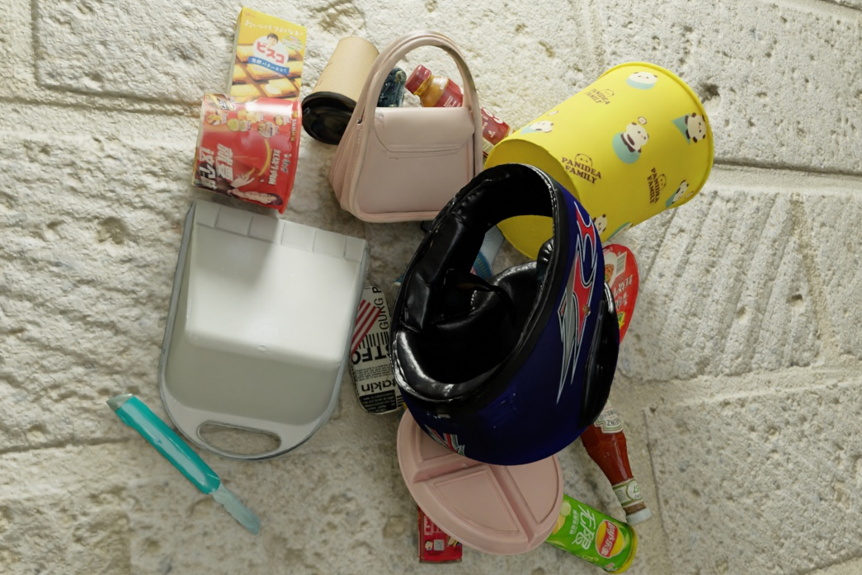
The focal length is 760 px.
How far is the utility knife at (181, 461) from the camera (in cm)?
82.1
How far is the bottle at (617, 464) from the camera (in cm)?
104.7
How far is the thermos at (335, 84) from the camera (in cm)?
98.4
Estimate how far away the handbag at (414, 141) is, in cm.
94.4
